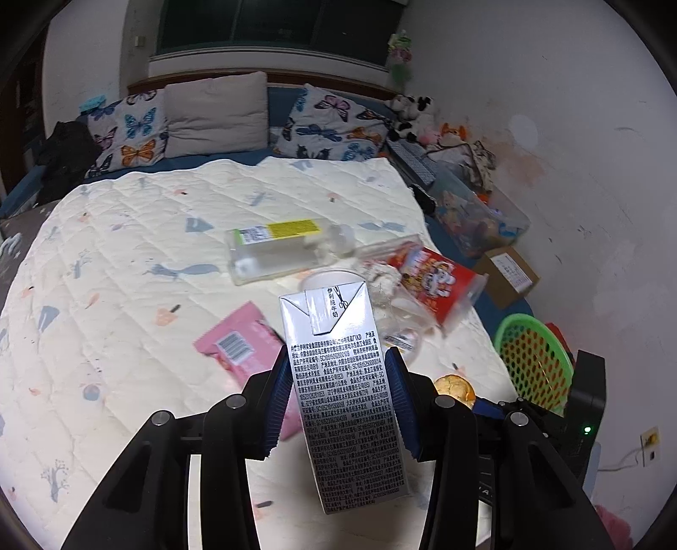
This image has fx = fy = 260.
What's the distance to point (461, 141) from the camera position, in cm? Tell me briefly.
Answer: The range from the camera to point (461, 141) is 110.2 cm.
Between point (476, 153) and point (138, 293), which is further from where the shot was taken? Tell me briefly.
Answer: Seen from the camera, of point (138, 293) and point (476, 153) the further one is point (476, 153).
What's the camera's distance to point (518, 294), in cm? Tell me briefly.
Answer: The camera sees point (518, 294) at a depth of 77.0 cm.
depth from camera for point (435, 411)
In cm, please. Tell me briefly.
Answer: From where the picture was taken, point (435, 411) is about 7.2 cm away.
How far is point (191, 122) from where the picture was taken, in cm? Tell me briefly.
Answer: The z-distance from the camera to point (191, 122) is 103.6 cm.
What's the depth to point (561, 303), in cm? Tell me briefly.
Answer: Point (561, 303) sits 76.6 cm from the camera.
